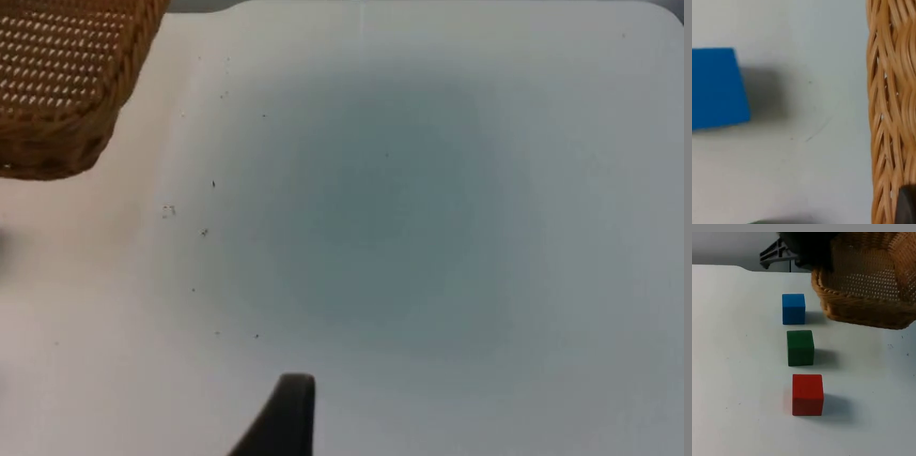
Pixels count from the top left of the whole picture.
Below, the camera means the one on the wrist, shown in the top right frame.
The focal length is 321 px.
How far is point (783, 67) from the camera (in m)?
0.286
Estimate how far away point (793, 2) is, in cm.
30.0
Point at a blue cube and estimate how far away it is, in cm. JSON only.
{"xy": [696, 90], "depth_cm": 19.6}
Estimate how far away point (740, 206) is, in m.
0.253
